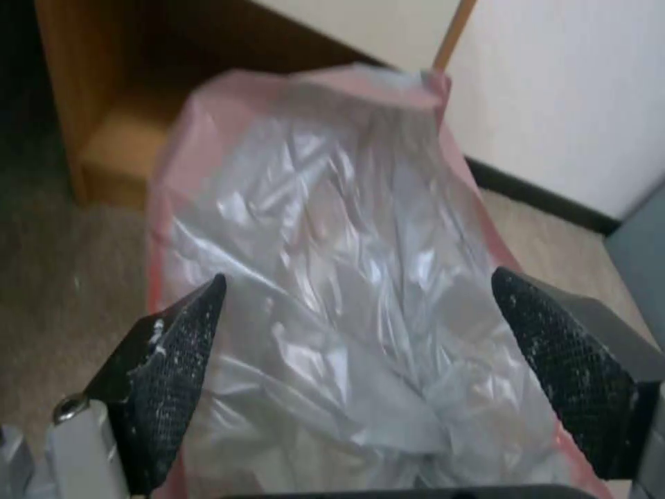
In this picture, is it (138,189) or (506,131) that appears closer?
(138,189)

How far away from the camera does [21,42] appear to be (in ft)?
1.632

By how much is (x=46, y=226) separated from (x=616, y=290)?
3.537 feet

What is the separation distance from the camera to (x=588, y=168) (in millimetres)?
632

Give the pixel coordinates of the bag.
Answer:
(347, 276)

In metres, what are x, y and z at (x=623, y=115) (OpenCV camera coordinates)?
(0.482, -0.172, 0.554)

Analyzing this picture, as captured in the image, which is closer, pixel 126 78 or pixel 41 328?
pixel 41 328

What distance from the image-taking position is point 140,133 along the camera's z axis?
48.6 cm

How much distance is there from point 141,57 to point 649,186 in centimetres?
98.4

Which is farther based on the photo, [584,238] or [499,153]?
[584,238]

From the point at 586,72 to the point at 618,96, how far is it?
8.2 centimetres

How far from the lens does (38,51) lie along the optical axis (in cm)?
52.8

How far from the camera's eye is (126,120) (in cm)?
48.7

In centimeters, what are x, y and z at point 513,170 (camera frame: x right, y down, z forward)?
(34.6, -11.8, 64.1)

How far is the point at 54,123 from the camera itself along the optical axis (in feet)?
1.676

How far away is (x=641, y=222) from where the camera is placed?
0.716 m

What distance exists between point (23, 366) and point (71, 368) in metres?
0.043

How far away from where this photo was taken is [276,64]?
0.665 meters
